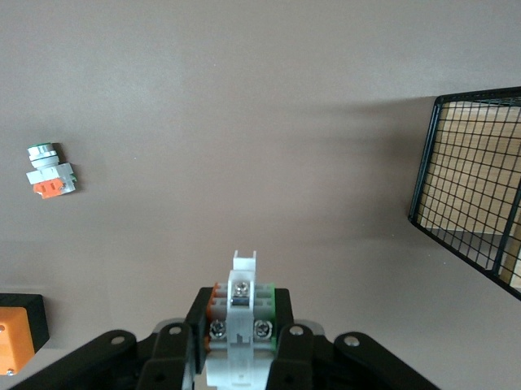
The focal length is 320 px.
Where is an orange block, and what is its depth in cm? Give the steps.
Location: (17, 349)
Edge pixels: (17, 307), (17, 372)
Span in pixels = 372 - 307 = 65 px
True span ≈ 8.1 cm
Distance from the camera = focal length * true span / span in pixels = 320 * 8.1 / 65 = 39.9 cm
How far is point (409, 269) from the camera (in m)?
0.426
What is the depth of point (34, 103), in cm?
37.2
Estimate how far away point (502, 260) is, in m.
0.261
